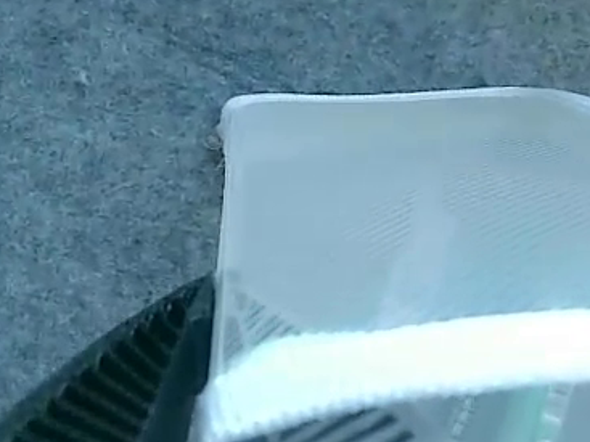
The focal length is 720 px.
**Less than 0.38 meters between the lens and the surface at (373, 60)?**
yes

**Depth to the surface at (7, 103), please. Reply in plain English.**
That's 0.271 meters.

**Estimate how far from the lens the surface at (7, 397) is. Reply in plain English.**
I'd estimate 0.256 meters.

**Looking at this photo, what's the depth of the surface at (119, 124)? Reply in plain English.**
0.273 meters from the camera.

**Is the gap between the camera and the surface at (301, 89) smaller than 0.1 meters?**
no

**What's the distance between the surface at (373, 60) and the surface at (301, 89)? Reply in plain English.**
It comes to 0.031 meters.

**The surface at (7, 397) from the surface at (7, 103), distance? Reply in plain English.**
I get 0.110 meters.

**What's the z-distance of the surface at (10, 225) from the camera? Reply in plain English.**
Around 0.264 meters.

